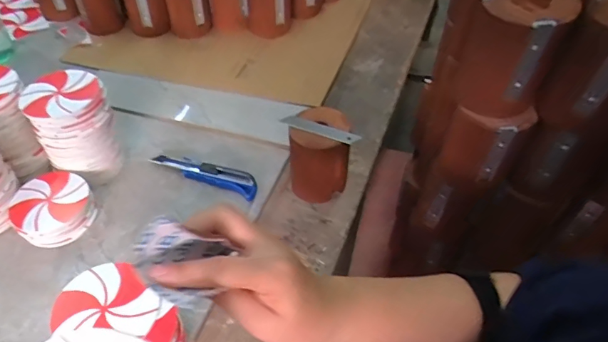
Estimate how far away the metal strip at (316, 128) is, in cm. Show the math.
Edges: (283, 118), (358, 141)
True size parallel to the image plane ≈ 9.6 cm
Apparent size = sqrt((358 - 283)^2 + (141 - 118)^2) = 78 px
Focal length ≈ 440 px
Depth = focal length * true size / apparent size = 440 * 9.6 / 78 = 54.2 cm
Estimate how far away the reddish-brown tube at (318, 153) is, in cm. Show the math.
Edges: (318, 106), (321, 203)
True size parallel to the image plane ≈ 12.7 cm
Apparent size = sqrt((321 - 318)^2 + (203 - 106)^2) = 97 px
Depth = focal length * true size / apparent size = 440 * 12.7 / 97 = 57.6 cm
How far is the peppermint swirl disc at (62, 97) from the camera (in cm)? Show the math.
Edges: (19, 97), (105, 92)
True size parallel to the image plane ≈ 11.0 cm
Apparent size = sqrt((105 - 19)^2 + (97 - 92)^2) = 86 px
Depth = focal length * true size / apparent size = 440 * 11.0 / 86 = 56.3 cm
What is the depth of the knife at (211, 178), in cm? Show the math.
Edges: (153, 157), (255, 196)
True size parallel to the image plane ≈ 15.4 cm
Apparent size = sqrt((255 - 153)^2 + (196 - 157)^2) = 109 px
Depth = focal length * true size / apparent size = 440 * 15.4 / 109 = 62.2 cm
